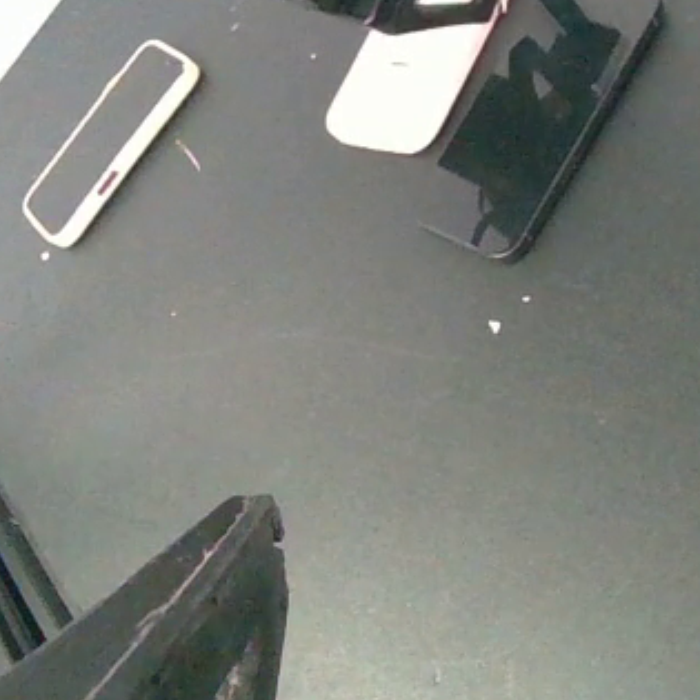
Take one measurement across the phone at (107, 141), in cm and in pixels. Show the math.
Actual size ~ 15.3 cm
Edge pixels: (39, 232), (176, 51)
Size in pixels = sqrt((176 - 39)**2 + (232 - 51)**2) = 227 px
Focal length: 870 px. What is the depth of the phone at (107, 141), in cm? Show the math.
Depth = focal length * actual size / size in pixels = 870 * 15.3 / 227 = 58.6 cm
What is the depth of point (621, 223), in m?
0.363
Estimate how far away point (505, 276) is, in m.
0.381
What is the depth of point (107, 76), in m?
0.655
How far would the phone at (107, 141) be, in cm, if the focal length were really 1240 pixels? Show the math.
Depth = focal length * actual size / size in pixels = 1240 * 15.3 / 227 = 83.6 cm
